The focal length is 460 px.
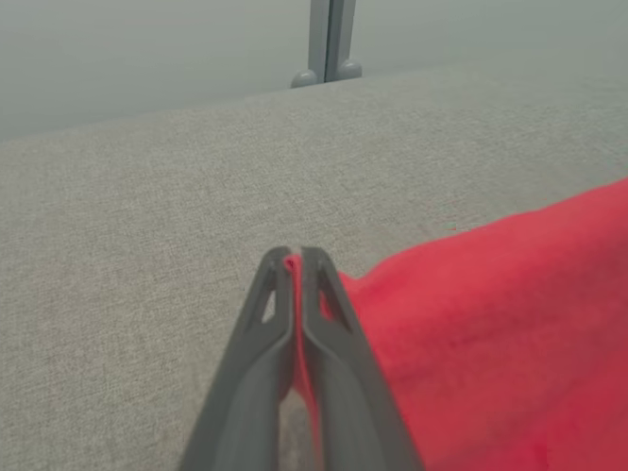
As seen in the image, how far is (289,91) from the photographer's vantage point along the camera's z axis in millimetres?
357

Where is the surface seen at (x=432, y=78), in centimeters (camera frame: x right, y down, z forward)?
(9.8, -12.8, 37.8)

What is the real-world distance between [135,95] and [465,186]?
46.0cm

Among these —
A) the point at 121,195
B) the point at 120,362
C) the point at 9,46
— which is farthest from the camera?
the point at 9,46

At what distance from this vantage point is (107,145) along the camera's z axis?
0.290 metres

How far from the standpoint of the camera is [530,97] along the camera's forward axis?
344 millimetres

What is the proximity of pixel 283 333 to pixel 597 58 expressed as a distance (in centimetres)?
46.6

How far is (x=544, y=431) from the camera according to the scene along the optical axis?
6.31 inches

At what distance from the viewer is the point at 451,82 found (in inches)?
14.53

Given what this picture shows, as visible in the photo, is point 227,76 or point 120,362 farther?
point 227,76

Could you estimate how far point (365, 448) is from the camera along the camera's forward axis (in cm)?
6.2

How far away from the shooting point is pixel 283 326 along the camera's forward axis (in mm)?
81

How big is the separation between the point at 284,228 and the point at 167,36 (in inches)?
16.47

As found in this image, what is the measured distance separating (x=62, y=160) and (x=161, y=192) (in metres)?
0.078

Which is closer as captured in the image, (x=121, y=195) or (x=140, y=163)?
(x=121, y=195)

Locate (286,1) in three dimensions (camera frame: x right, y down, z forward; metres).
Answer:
(-0.033, -0.293, 0.573)

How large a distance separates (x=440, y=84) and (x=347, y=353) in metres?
0.336

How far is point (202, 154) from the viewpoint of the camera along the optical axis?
0.914 ft

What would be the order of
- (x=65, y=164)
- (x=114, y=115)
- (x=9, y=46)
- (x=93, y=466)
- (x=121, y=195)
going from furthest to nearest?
(x=114, y=115) > (x=9, y=46) > (x=65, y=164) > (x=121, y=195) > (x=93, y=466)

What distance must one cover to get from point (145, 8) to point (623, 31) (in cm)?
85.1

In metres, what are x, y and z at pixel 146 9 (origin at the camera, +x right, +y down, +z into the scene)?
(-0.186, -0.253, 0.508)

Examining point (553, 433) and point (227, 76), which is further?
point (227, 76)

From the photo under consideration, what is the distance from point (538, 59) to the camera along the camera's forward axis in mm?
412
